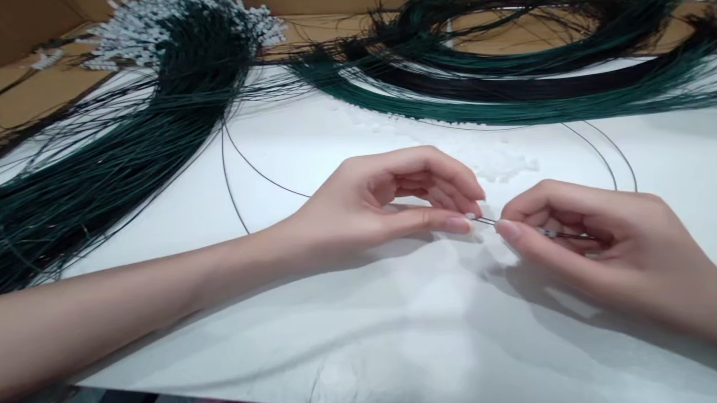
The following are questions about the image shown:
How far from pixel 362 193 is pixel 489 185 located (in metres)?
0.116

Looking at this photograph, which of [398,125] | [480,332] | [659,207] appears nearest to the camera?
[659,207]

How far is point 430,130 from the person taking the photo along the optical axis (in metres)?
0.273

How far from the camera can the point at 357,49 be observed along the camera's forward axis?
1.217ft

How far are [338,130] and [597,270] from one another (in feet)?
0.811

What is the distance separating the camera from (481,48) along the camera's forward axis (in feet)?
1.095

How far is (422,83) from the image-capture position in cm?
31.7

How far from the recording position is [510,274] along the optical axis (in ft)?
0.621

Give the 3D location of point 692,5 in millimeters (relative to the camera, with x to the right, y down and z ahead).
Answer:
(419, -328, 317)

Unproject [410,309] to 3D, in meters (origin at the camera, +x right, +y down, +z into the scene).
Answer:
(0.032, 0.083, 0.191)

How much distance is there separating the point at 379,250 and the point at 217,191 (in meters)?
0.152

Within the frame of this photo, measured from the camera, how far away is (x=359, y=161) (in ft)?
0.551

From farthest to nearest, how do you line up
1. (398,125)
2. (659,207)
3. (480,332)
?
(398,125) → (480,332) → (659,207)

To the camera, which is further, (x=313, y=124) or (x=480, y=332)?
(x=313, y=124)

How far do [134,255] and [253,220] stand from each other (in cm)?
8.8

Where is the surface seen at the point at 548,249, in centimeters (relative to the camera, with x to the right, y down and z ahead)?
(9.0, 3.0, 14.1)

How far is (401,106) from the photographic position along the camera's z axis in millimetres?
299

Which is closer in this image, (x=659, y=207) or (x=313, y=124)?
(x=659, y=207)

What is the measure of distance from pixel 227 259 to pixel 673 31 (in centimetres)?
53.8

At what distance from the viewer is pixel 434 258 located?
0.207 metres

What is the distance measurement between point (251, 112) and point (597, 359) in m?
0.375

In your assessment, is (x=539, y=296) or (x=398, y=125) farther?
(x=398, y=125)

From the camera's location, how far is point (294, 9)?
0.544 metres
